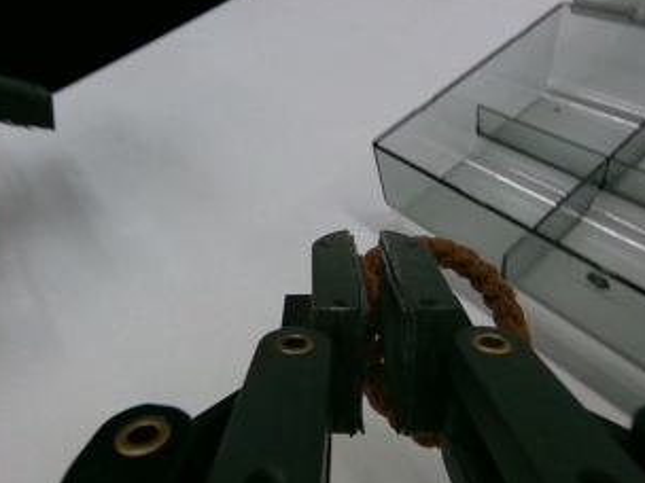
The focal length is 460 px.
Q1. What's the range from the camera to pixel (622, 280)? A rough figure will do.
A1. 12 cm

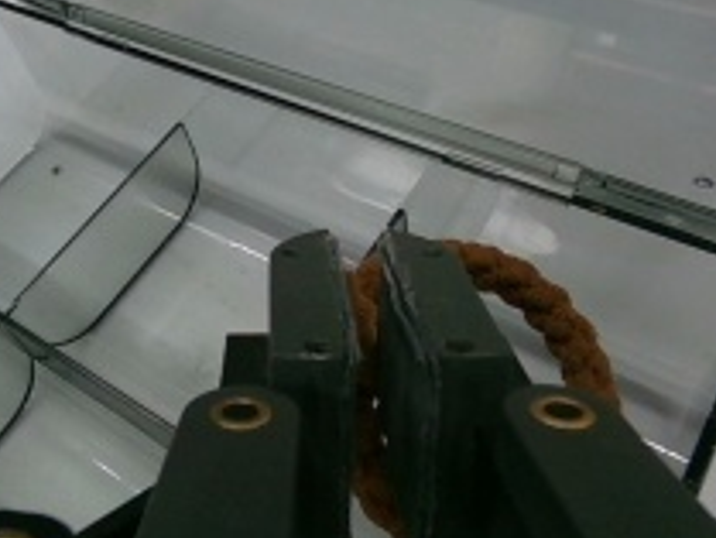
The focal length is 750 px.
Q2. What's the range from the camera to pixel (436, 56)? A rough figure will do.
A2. 20 cm

